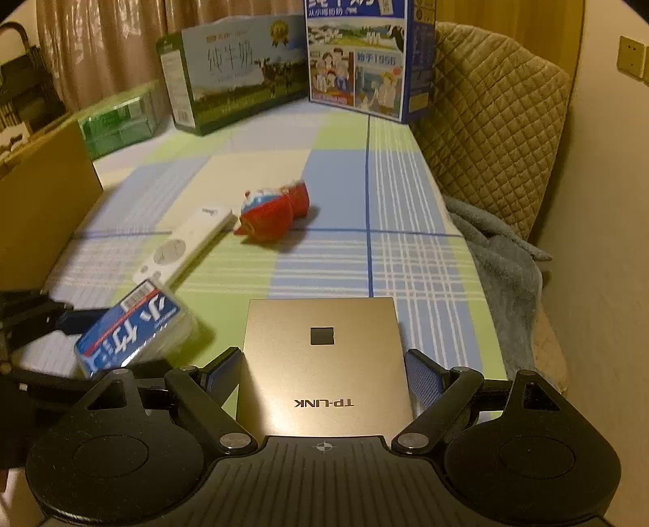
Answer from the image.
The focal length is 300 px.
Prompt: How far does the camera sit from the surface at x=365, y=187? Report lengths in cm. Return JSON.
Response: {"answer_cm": 31.6}

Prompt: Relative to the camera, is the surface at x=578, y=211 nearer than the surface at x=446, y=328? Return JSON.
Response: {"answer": false}

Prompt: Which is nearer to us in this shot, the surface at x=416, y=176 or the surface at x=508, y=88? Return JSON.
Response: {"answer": "surface at x=416, y=176"}

